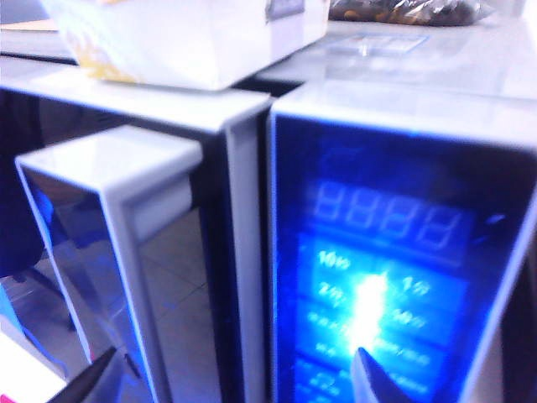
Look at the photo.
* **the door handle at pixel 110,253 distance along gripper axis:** 1.5 centimeters
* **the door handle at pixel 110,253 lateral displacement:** 3.4 centimeters left
